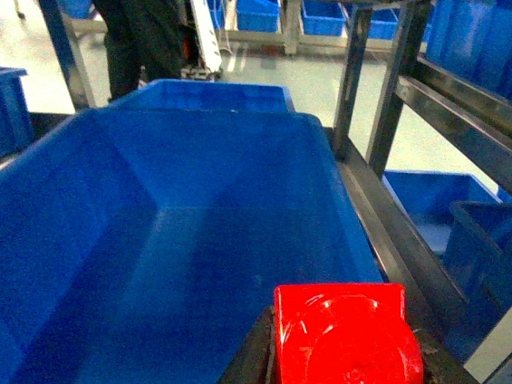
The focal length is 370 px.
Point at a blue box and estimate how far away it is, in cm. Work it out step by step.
Location: (16, 134)
Edge pixels: (16, 69), (16, 150)
Size in the image = 150 - 69 = 81 px
True size ≈ 19.3 cm
Distance = focal length * true size / size in the image = 370 * 19.3 / 81 = 88.2 cm
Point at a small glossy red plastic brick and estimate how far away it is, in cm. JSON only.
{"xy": [349, 361], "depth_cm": 7.2}
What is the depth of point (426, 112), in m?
0.737
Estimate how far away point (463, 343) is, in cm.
34.0
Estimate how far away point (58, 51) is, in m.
0.829
